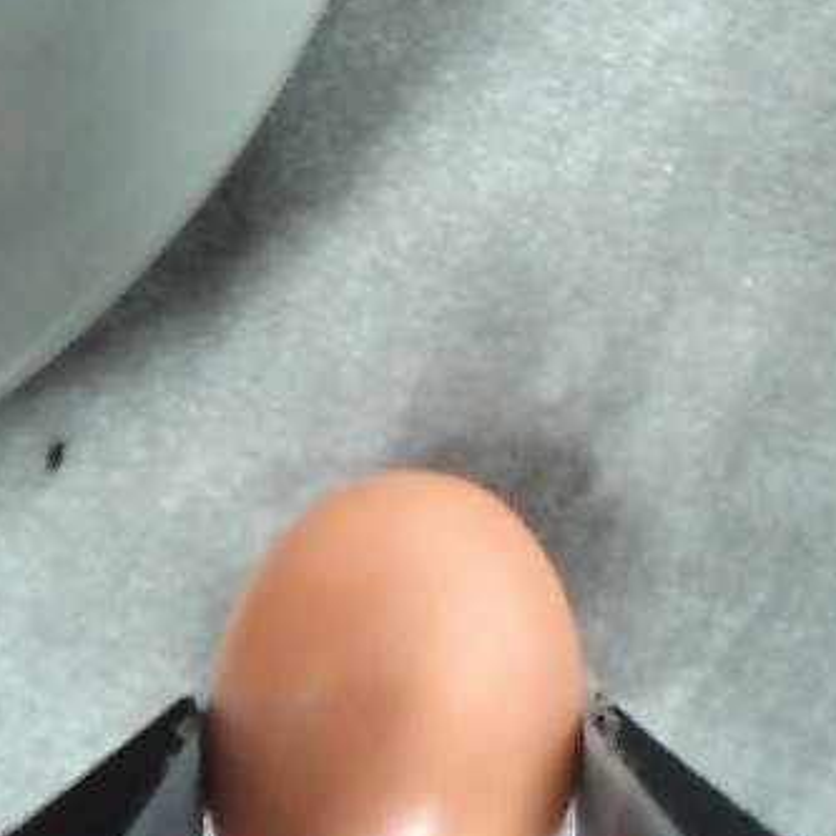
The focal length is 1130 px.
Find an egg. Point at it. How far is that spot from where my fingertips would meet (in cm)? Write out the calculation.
Where the fingertips would meet: pixel (405, 727), depth ~ 13.4 cm
Egg: pixel (400, 689), depth ~ 11.4 cm
Forward = object depth - fingertip depth = 11.4 - 13.4 = -2.0 cm
Right of the fingertips ~ -0.1 cm
Down from the fingertips ~ -0.8 cm
Straight-line distance = sqrt(forward**2 + right**2 + down**2) = sqrt((-2.0)**2 + (-0.1)**2 + (-0.8)**2) = 2.2 cm
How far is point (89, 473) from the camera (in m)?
0.158
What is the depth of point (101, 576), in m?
0.158
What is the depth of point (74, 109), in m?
0.135
